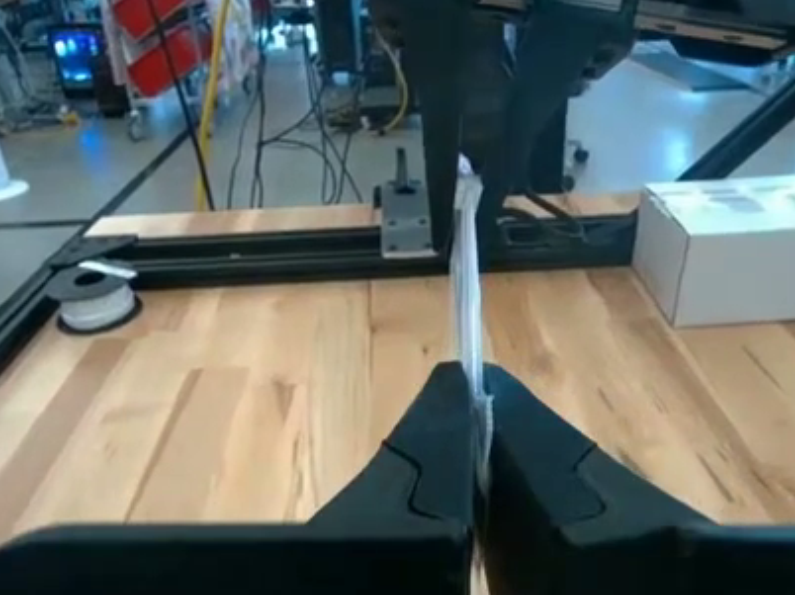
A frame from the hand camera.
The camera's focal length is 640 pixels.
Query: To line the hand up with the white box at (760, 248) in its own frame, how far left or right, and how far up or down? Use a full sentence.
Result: To line the gripper up with the white box at (760, 248) in its own frame, it should move 0.238 m to the right and 0.074 m down.
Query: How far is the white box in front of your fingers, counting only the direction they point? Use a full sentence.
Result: To be level with the white box, the gripper must still advance 0.343 m.
